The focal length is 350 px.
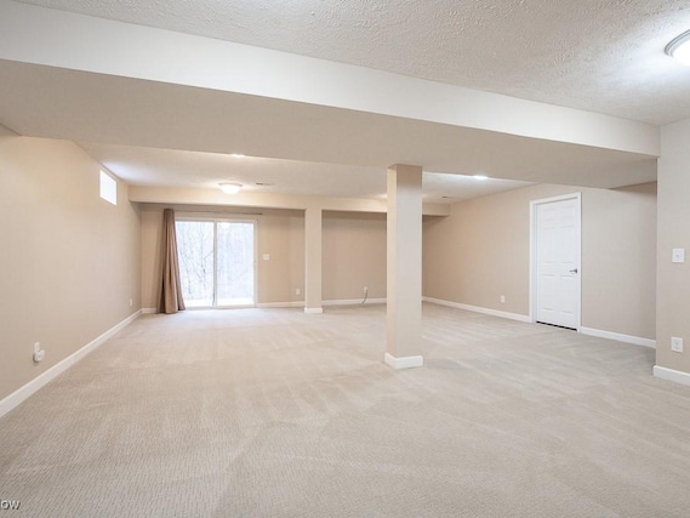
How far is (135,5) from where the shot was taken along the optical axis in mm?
1635

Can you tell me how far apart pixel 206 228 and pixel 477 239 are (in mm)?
5779

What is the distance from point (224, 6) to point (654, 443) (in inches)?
132

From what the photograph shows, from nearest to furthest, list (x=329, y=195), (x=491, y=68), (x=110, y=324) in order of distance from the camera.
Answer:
(x=491, y=68) < (x=110, y=324) < (x=329, y=195)

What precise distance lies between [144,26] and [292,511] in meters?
2.46

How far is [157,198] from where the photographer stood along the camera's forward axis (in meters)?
6.03

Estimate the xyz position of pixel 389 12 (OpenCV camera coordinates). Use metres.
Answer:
(0.22, -1.20, 1.70)

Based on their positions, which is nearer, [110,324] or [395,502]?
[395,502]

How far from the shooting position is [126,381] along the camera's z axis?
3036mm

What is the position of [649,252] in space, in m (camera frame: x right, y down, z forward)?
(3.84, -0.08, 4.42)

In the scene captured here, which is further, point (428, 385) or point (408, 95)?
point (428, 385)

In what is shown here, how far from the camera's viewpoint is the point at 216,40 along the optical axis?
190cm

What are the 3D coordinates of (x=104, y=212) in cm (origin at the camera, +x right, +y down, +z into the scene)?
(-319, -61, 455)

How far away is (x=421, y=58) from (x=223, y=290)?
21.6 feet

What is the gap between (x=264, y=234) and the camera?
7.79 metres

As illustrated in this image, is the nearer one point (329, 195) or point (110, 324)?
point (110, 324)

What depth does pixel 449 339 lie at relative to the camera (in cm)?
475

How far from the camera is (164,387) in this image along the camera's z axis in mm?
2912

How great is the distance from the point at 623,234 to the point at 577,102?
2.91 metres

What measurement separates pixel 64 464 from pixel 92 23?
2.27 meters

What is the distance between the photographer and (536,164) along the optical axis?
3537 millimetres

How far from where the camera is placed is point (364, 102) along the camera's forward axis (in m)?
2.20

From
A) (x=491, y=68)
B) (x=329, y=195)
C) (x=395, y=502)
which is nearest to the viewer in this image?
(x=395, y=502)
